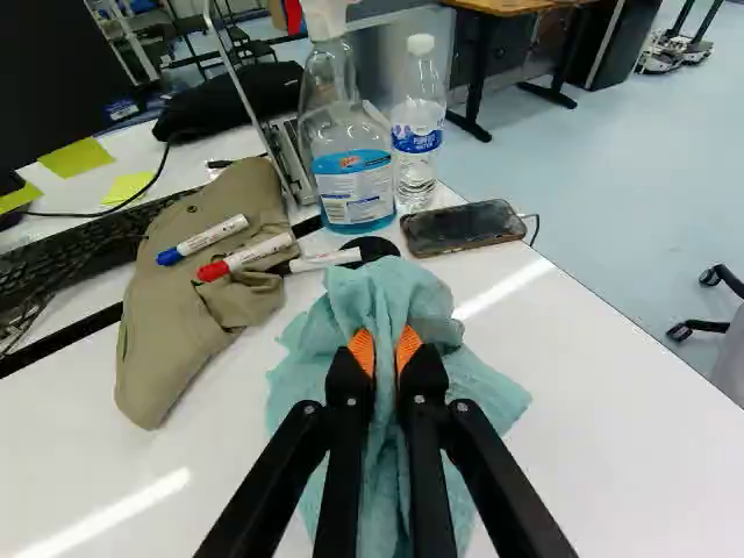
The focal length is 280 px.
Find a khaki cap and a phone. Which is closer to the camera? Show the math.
Khaki cap: at (174, 337), depth ≈ 29.2 cm
Phone: at (463, 228), depth ≈ 37.9 cm
Comparison: 29.2 < 37.9
Closer to the camera: khaki cap
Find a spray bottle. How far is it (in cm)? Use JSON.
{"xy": [352, 174], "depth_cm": 32.5}
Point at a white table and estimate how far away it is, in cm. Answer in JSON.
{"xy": [605, 465], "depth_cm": 22.2}
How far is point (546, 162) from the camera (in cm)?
183.8
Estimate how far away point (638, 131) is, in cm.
199.0
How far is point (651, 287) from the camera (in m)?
1.22
